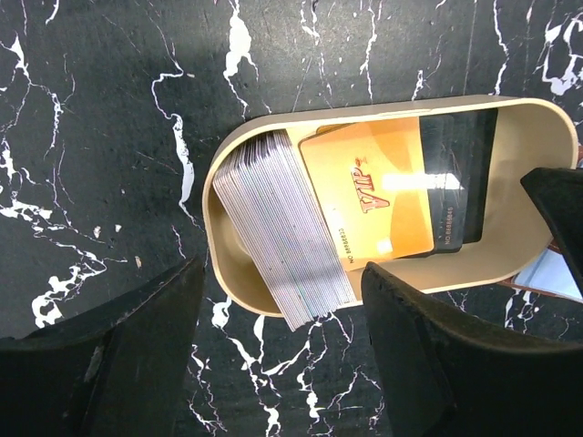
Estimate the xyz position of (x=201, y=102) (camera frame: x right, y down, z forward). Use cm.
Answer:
(-4.3, -6.1, 18.4)

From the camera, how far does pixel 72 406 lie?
0.202 feet

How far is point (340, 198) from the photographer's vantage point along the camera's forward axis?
19.9 centimetres

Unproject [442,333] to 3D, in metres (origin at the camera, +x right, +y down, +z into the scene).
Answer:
(0.033, 0.023, 0.073)

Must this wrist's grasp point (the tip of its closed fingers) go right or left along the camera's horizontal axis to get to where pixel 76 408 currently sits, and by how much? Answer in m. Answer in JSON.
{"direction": "left", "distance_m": 0.035}

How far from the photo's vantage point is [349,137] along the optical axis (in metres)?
0.187

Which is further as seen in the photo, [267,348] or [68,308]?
[267,348]

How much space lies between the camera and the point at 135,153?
0.619 feet

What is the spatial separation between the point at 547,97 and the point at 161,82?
8.67 inches

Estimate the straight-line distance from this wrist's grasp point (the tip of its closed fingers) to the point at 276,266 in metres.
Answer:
0.008

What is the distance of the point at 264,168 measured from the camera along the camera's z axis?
5.52 inches

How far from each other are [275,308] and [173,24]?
0.149 m

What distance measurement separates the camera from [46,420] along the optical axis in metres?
0.057

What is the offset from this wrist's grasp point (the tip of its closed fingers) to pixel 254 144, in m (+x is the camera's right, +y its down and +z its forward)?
(-0.011, -0.052, 0.003)

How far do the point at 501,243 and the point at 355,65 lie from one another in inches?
5.45

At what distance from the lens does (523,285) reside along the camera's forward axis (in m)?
0.251

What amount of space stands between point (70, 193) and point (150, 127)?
58mm

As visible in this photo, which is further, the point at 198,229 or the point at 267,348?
the point at 267,348

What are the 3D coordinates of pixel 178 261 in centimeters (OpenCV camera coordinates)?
(-6.4, 2.5, 21.7)

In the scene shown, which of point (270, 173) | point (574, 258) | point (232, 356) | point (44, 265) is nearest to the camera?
point (270, 173)

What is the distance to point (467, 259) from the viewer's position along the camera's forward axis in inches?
8.54

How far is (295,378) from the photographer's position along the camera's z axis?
269 millimetres

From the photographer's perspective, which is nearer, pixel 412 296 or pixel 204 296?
pixel 412 296

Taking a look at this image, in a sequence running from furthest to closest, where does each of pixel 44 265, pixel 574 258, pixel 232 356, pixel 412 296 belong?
pixel 232 356 → pixel 44 265 → pixel 574 258 → pixel 412 296

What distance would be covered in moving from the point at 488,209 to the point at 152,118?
20.7cm

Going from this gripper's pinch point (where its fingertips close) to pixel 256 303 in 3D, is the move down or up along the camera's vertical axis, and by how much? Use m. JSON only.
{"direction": "down", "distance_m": 0.024}

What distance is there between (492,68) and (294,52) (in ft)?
0.371
